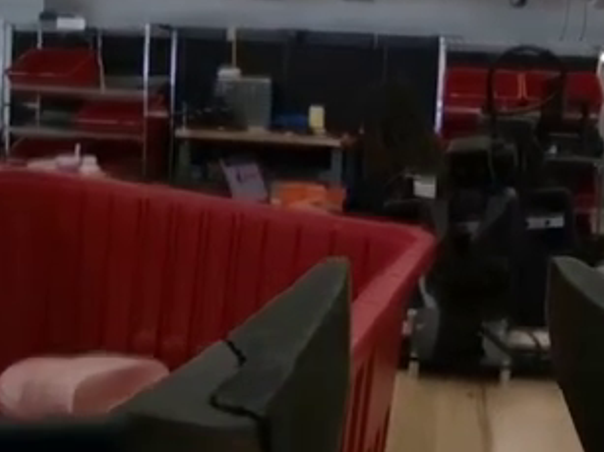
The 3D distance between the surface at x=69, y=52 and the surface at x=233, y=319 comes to 4.96 meters.
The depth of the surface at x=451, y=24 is 5.00 meters.
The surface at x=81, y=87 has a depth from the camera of 5.00 meters.
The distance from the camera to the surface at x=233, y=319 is 0.63 meters.
